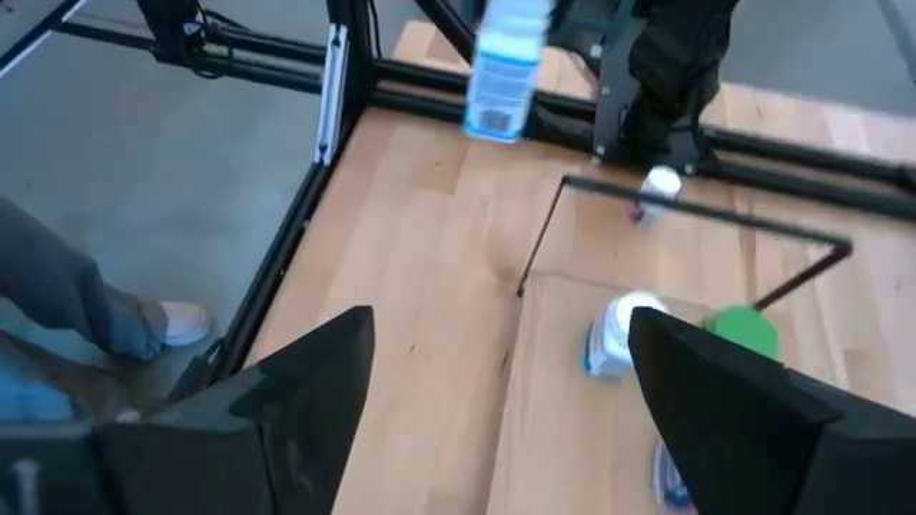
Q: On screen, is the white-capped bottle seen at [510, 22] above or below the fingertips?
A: above
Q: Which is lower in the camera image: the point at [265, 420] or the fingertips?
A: the point at [265, 420]
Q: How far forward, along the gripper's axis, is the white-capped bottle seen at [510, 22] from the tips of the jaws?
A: 184 mm
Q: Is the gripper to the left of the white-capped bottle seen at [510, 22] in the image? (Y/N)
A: Y
